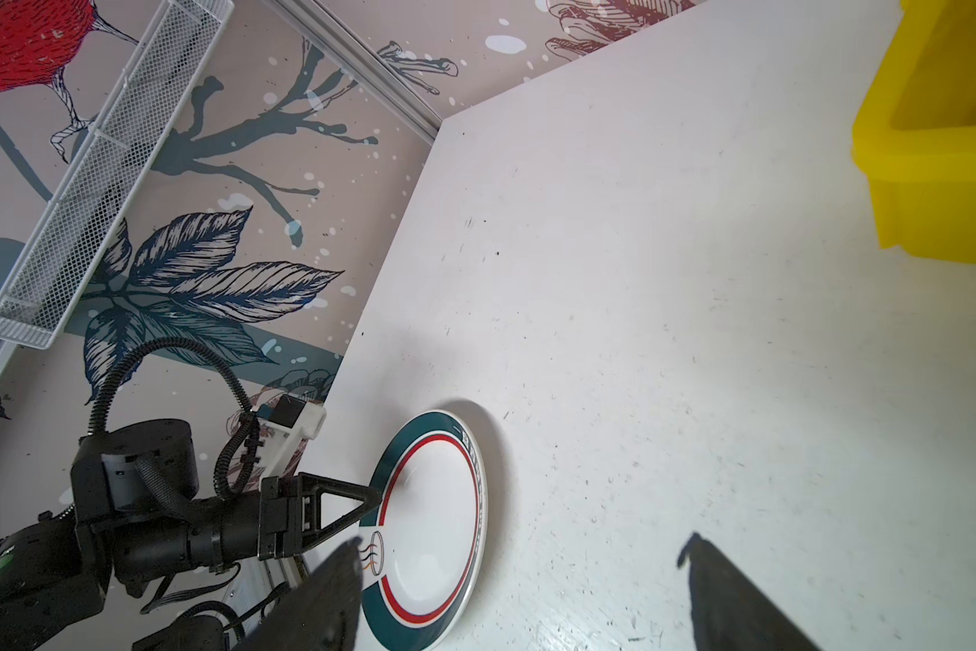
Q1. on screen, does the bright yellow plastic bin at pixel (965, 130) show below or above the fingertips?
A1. In the picture, the bright yellow plastic bin at pixel (965, 130) is above the fingertips.

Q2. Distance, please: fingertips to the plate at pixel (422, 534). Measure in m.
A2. 0.339 metres in a straight line.

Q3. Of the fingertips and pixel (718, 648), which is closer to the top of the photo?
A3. The fingertips are nearer the top of the photo than pixel (718, 648).

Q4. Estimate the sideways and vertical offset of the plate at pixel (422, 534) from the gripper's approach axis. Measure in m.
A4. Move the gripper 0.101 metres to the left and 0.252 metres down.

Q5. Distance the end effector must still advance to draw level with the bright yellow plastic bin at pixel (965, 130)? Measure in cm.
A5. 8.3 centimetres along the approach axis.

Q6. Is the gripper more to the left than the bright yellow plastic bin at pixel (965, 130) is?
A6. yes

